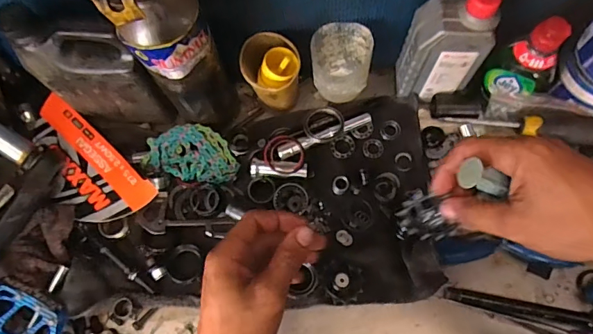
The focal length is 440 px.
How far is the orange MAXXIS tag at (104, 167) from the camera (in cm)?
55.1
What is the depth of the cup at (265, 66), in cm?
54.5
